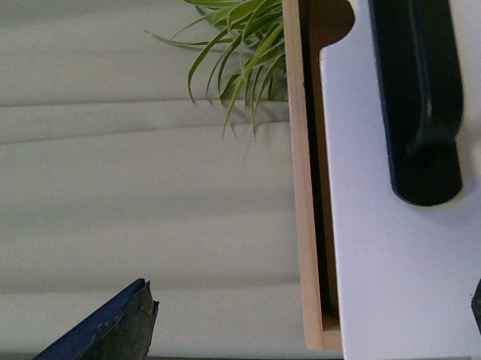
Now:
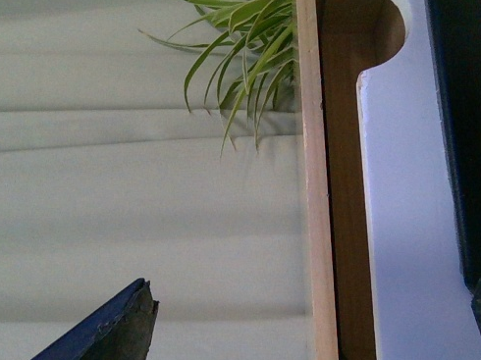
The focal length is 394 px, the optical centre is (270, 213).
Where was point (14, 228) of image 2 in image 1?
[36, 210]
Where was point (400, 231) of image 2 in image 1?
[349, 158]
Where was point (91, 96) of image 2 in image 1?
[104, 90]
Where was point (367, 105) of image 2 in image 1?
[326, 72]
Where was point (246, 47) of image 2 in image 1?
[243, 43]
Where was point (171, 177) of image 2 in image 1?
[177, 161]
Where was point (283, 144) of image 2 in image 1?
[278, 130]
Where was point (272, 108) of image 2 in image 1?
[267, 98]
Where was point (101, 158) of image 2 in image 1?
[114, 146]
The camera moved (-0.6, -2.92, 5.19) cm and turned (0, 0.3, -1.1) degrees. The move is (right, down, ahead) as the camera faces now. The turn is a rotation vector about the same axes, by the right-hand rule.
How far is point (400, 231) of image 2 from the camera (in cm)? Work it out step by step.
Match in image 1: (349, 158)
Lens distortion: small
Corrected for the turn = (349, 158) rotated by (0, -0.3, 1.1) degrees = (348, 160)
Disparity in y = 160 - 231 = -71 px
Pixels from centre = 160 - 213 = -53 px
Depth = (focal length * move down - pixels from centre * move ahead) / disparity = (394 * (-2.92) - (-53) * 5.19) / (-71) = (-1150.48 - (-275.07)) / (-71) = -875.41 / (-71) = 12.3 cm
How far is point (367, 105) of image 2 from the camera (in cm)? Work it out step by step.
Match in image 1: (326, 72)
Lens distortion: small
Corrected for the turn = (326, 72) rotated by (0, -0.3, 1.1) degrees = (327, 73)
Disparity in x = 327 - 367 = -40 px
Pixels from centre = 327 - 270 = 57 px
Depth = (focal length * move right - pixels from centre * move ahead) / disparity = (394 * (-0.6) - 57 * 5.19) / (-40) = (-236.4 - 295.83) / (-40) = -532.23 / (-40) = 13.3 cm
